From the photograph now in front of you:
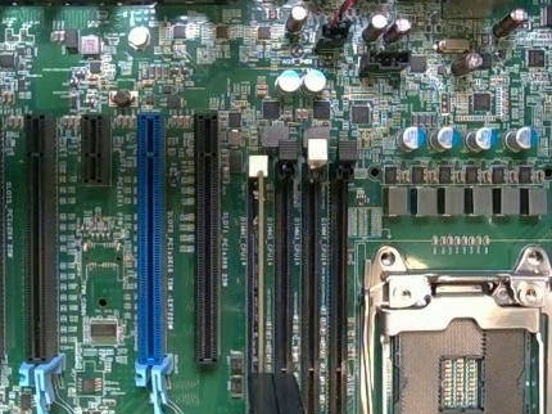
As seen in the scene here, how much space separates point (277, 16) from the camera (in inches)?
7.49

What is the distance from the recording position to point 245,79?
7.48 inches

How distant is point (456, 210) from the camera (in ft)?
0.628

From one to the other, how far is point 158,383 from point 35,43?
13.3cm

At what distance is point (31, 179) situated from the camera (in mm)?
177

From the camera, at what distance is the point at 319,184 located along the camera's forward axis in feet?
0.618

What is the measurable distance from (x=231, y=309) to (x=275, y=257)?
26mm

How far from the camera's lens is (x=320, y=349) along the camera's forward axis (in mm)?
193

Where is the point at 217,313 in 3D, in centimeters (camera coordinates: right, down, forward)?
(-2.2, 4.0, 18.9)

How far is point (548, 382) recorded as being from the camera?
201 millimetres

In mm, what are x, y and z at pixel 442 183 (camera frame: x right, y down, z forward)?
(63, -9, 197)

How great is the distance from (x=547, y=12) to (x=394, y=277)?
0.116 metres

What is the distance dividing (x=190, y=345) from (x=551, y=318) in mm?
137

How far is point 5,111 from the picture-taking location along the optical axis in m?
0.182

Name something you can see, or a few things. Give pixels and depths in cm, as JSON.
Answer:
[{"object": "processor socket", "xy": [464, 368], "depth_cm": 19.8}]
